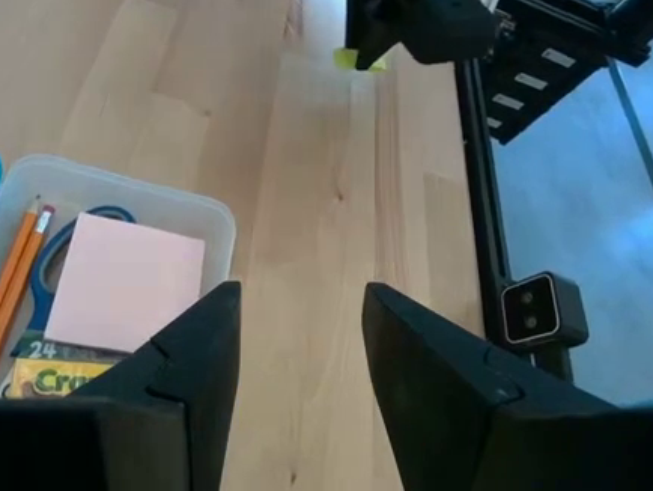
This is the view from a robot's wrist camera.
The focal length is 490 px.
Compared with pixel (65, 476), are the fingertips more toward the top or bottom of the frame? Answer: top
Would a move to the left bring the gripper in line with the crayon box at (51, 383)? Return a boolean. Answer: true
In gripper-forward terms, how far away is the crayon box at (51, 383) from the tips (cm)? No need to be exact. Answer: 9 centimeters
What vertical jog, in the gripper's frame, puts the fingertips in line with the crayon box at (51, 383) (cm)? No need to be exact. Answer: 9 centimeters down
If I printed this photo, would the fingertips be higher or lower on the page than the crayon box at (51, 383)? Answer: higher
